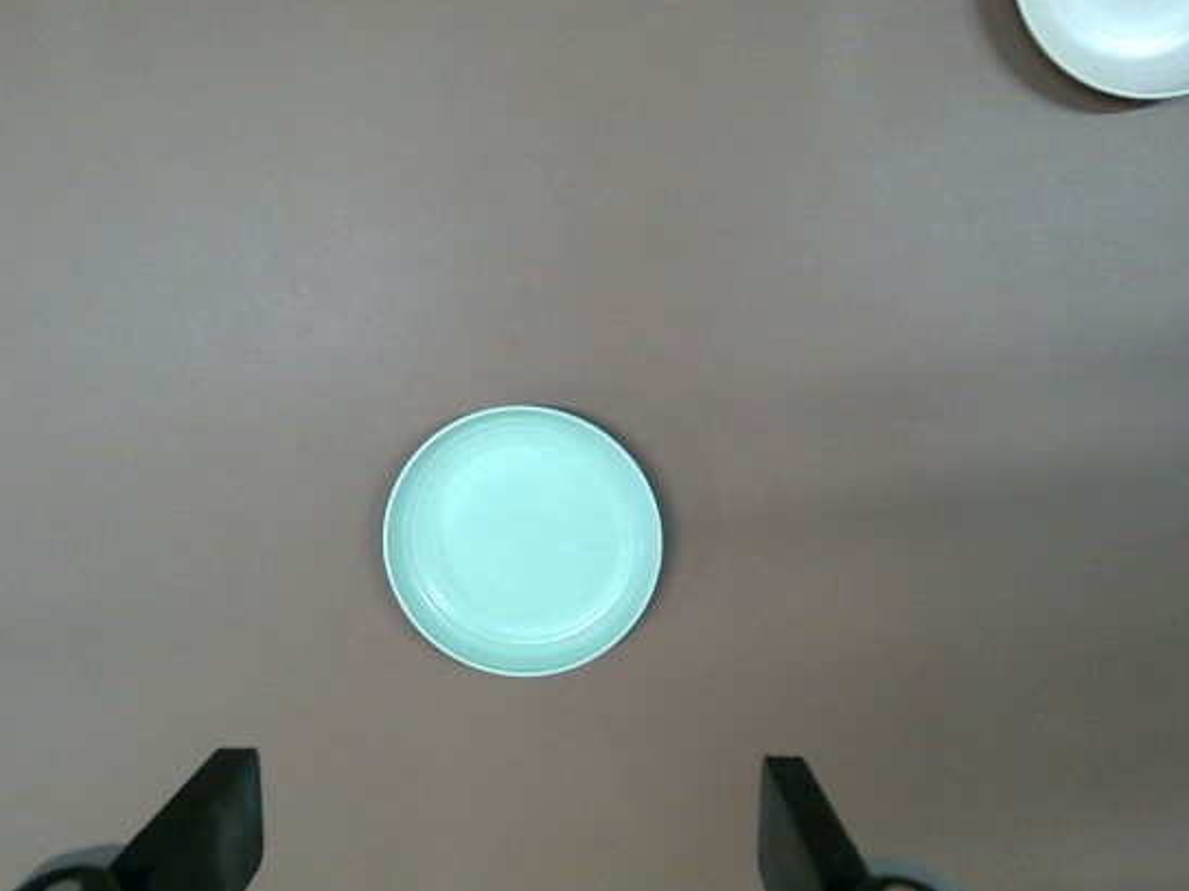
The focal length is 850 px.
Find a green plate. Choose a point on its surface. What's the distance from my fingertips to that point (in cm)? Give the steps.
Where the fingertips would meet: pixel (512, 798), depth ≈ 16.4 cm
Green plate: pixel (522, 539), depth ≈ 62.9 cm
Ahead = object depth - fingertip depth = 62.9 - 16.4 = 46.5 cm
Right of the fingertips ≈ -2.1 cm
Down from the fingertips ≈ -1.7 cm
Total distance = √(ahead² + right² + down²) = √(46.5² + (-2.1)² + (-1.7)²) = 46.6 cm
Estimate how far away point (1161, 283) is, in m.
0.600
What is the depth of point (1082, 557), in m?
0.633
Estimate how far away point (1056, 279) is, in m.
0.600
